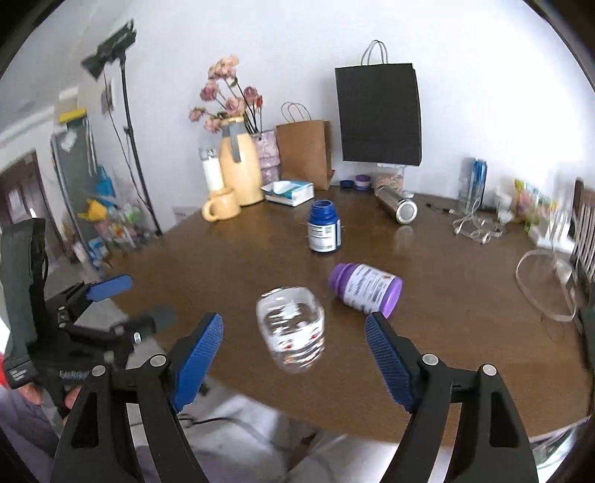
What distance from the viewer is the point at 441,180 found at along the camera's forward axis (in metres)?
0.672

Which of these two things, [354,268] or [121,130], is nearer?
[354,268]

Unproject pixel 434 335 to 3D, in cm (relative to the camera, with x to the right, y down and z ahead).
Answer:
(19.7, 11.8, 26.3)

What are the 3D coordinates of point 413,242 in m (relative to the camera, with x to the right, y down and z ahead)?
(0.267, -0.022, 0.468)

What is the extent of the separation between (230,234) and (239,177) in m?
0.235

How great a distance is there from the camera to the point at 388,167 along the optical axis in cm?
69.1

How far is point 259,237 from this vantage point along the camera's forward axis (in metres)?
0.563

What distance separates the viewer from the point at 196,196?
1286 mm

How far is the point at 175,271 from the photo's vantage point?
0.474 meters

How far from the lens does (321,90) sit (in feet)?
2.247

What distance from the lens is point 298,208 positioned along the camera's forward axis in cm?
69.4

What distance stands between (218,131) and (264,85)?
27.6 cm

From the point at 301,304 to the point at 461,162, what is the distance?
772 mm

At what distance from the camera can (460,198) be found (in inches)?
22.23

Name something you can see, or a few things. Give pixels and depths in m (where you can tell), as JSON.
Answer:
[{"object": "yellow jug", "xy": [240, 167], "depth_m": 0.700}, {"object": "blue bottle", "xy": [324, 230], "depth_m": 0.435}, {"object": "clear glass cup", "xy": [292, 328]}, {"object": "purple bottle", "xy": [366, 288], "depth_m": 0.290}, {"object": "brown table", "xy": [222, 260], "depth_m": 0.491}, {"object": "steel flask", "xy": [396, 204], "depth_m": 0.530}]

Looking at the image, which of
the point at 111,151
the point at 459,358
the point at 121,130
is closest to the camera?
the point at 459,358

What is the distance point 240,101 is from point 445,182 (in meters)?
0.781

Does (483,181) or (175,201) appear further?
(175,201)
